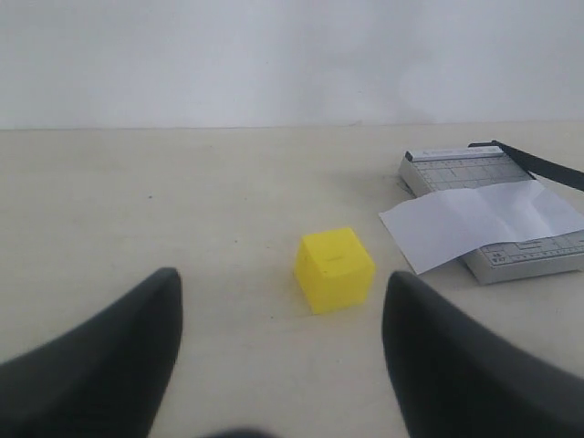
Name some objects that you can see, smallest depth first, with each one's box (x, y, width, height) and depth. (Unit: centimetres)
- yellow cube: [295, 228, 80, 86], 44.0 cm
- white paper sheet: [380, 180, 204, 94], 56.2 cm
- gray paper cutter: [399, 146, 185, 138], 63.9 cm

